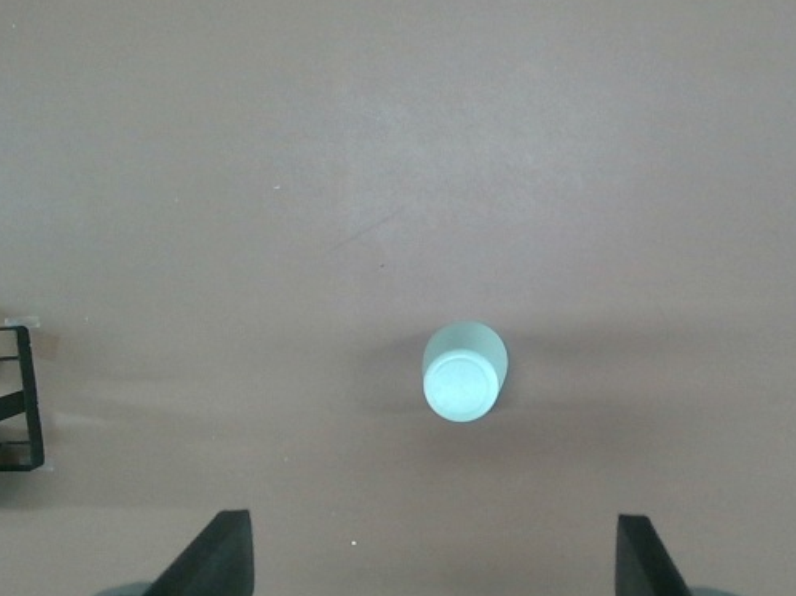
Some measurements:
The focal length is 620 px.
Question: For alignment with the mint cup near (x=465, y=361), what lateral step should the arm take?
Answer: 2 mm right

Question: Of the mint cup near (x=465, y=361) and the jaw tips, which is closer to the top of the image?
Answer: the mint cup near (x=465, y=361)

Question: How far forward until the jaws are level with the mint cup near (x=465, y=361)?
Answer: 291 mm

